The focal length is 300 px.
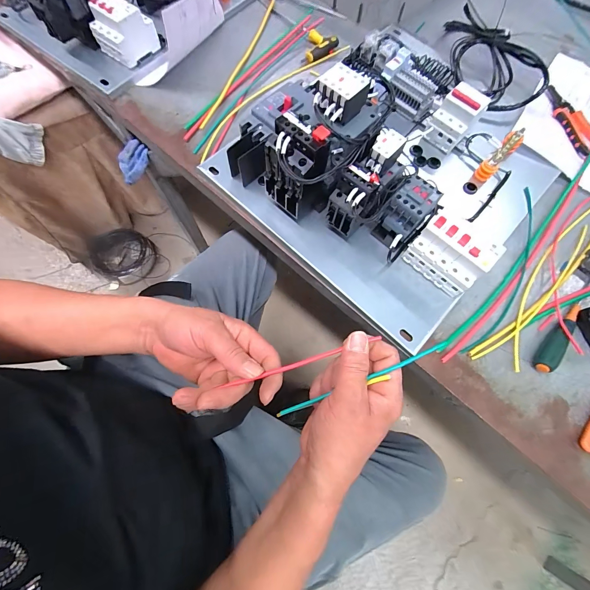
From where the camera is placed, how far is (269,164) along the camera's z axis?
0.391 m

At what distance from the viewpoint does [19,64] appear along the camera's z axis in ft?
2.423

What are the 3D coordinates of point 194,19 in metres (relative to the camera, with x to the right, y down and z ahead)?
(-0.168, -0.462, 0.508)

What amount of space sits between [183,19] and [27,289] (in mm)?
496

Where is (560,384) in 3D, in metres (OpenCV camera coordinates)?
(0.349, 0.117, 0.399)

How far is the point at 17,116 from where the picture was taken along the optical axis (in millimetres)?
701

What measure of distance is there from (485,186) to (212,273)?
0.493 meters

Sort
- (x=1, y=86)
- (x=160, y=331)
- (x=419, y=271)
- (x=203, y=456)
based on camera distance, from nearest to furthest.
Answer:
(x=160, y=331) < (x=203, y=456) < (x=419, y=271) < (x=1, y=86)

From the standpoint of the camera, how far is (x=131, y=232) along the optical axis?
3.528ft

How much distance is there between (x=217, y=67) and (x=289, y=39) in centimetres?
15.4

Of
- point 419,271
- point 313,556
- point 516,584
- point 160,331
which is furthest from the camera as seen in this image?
point 516,584

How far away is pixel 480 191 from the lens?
0.486 metres

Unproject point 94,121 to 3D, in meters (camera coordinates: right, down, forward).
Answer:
(-0.538, -0.466, 0.814)

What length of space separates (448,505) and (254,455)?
79.5 centimetres

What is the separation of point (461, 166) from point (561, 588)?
115.3 cm

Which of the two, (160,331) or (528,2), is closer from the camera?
(160,331)

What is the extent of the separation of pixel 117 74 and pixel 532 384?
31.84 inches

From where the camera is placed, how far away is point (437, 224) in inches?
14.99

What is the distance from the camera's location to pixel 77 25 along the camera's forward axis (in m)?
0.504

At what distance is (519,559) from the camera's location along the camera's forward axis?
84.6 cm

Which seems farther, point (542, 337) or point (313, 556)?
point (542, 337)

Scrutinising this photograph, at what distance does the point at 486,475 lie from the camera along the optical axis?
2.978ft

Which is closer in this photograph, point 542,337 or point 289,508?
point 289,508
